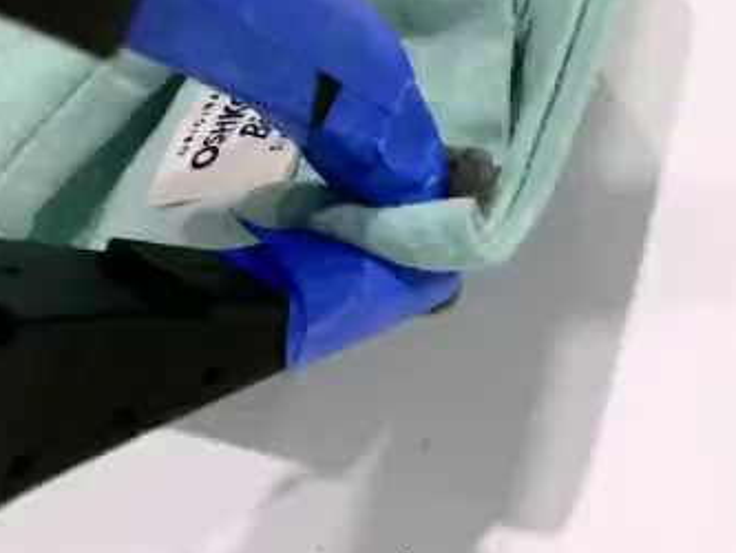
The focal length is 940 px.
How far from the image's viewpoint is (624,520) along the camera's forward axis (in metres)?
0.12

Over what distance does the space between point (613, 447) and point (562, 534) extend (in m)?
0.01

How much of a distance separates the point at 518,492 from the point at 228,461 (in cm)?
4.6

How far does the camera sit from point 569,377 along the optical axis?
0.13 meters

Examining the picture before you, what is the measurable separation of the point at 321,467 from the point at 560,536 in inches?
1.51

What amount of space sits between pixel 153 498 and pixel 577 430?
0.07 metres

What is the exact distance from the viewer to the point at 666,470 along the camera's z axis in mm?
125

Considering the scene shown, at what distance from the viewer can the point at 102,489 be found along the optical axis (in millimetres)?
160

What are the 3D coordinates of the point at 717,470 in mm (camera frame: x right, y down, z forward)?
(47, 29, 122)

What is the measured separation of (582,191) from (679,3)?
37 mm

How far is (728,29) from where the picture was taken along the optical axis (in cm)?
14.1

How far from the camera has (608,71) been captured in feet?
0.48

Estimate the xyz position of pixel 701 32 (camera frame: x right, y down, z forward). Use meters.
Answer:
(0.051, -0.042, 0.142)

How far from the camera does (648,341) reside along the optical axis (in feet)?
0.43

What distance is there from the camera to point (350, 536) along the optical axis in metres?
0.14

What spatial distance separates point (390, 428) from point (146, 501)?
0.134 feet

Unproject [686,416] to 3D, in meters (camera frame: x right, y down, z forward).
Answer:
(0.044, 0.021, 0.126)

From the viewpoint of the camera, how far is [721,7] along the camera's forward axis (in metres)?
0.14
